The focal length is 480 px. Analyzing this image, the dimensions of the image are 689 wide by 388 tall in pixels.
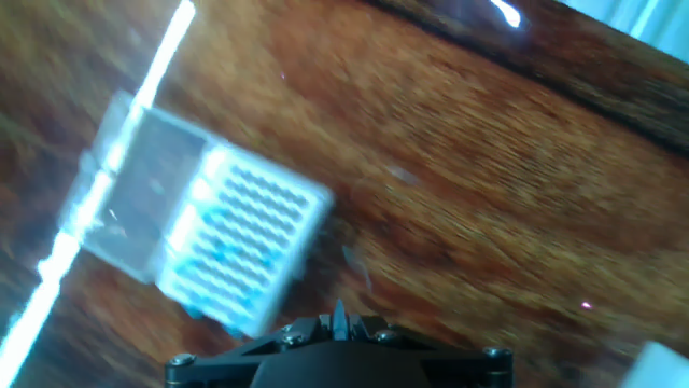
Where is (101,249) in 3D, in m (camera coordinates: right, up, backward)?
(-0.197, -0.048, -0.391)

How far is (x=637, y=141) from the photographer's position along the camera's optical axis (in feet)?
1.119

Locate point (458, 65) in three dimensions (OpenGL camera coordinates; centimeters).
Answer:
(7.9, 8.9, -34.8)

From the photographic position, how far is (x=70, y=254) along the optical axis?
39.6cm

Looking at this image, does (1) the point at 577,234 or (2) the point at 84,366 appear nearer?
(1) the point at 577,234

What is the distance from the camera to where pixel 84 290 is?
15.66 inches

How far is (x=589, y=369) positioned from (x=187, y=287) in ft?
0.965

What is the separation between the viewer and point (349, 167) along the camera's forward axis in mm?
361

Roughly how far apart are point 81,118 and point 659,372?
18.44 inches

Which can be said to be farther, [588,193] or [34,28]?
[34,28]

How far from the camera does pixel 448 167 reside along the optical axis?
0.354m

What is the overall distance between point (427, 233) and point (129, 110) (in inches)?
9.76

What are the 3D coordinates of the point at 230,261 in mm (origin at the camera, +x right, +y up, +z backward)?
(-80, -49, -334)

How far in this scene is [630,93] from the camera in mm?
339

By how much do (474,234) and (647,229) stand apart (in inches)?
4.70

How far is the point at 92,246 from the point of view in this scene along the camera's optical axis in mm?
391

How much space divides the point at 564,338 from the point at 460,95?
192 millimetres

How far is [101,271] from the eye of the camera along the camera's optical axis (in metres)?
0.394

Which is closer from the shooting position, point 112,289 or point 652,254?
point 652,254

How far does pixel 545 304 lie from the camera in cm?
35.5

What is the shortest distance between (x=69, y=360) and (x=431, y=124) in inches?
13.87
